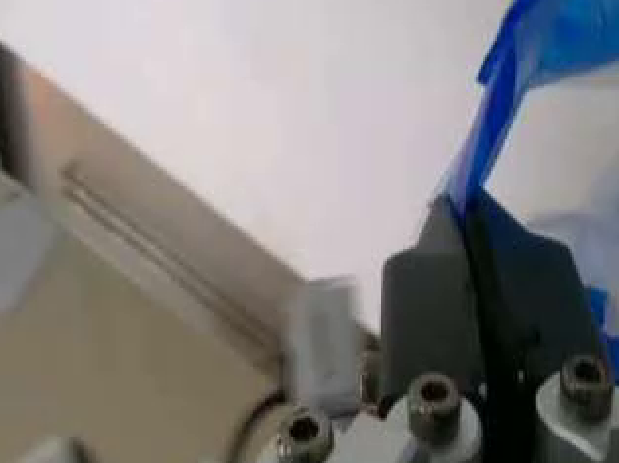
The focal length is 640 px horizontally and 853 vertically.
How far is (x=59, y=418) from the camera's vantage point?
6.025ft

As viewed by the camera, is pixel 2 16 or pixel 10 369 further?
pixel 10 369

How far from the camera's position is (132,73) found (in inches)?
30.86

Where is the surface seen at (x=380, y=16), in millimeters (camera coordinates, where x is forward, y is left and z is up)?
(580, -67, 148)

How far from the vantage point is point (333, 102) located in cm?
66.6

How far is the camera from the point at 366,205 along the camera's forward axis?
727mm

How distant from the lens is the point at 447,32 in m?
0.55

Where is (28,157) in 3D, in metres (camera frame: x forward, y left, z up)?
(3.383, 1.380, 0.278)

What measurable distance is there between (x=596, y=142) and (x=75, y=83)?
626 millimetres

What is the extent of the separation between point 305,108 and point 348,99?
5.6 centimetres

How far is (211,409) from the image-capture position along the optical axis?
6.478 ft

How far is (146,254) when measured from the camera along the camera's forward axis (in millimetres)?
3399

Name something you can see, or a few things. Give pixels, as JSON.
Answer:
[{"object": "blue strip", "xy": [513, 83]}]

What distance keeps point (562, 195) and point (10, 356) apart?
171.5 cm

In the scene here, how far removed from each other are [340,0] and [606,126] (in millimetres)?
255

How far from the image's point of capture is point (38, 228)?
2.02 metres

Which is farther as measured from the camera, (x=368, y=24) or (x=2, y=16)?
(x=2, y=16)

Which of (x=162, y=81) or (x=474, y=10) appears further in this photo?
(x=162, y=81)
